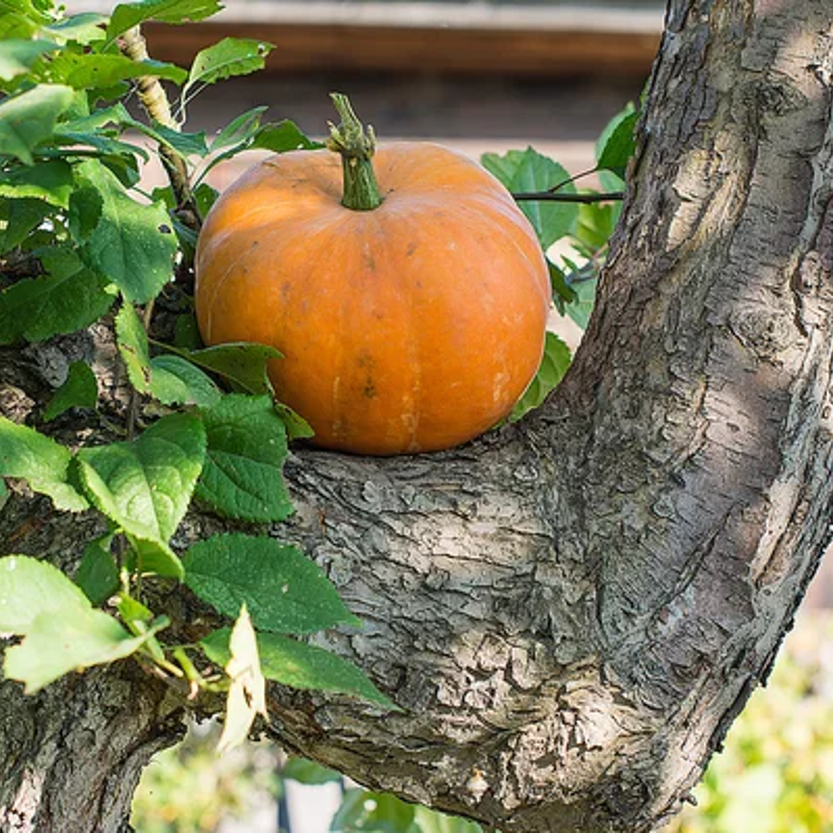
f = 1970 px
Point (384, 559) from the green leaf at (42, 621), distance? Tell me briefly.
Roughly 27.7 centimeters.
How far does the camera sit from the pumpkin at (377, 288)? Answer in a sentence.
I'd say 106.5 centimeters.
Find out if the pumpkin stem at (355, 157) is farther than 70 centimeters from the camera
yes
In this picture, how far from the camera is the green leaf at (42, 621)? Answer in a sentence.
The depth is 79.7 centimeters.
Where along the depth axis is point (384, 559), counting from the camera? Tell me briefly.
Roughly 103.2 centimeters.
Give me the range from the camera to point (713, 323). Tell me briefly.
About 107.2 centimeters from the camera.
